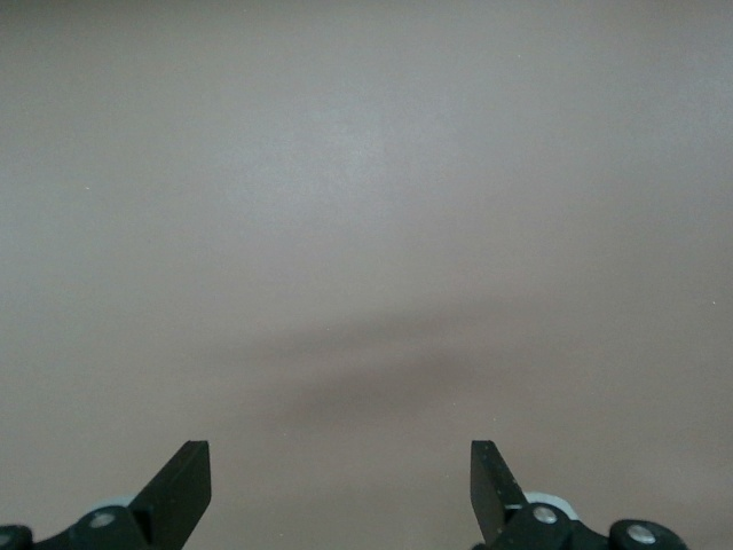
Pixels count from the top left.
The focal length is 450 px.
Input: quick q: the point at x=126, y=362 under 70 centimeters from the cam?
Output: Yep
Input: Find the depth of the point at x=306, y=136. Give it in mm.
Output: 553 millimeters
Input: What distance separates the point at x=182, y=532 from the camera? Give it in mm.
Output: 127 millimeters
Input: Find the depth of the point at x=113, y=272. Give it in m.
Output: 0.57 meters
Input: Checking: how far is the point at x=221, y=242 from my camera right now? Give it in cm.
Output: 57 centimeters
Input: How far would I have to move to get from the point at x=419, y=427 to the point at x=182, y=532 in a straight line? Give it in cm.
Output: 52 centimeters
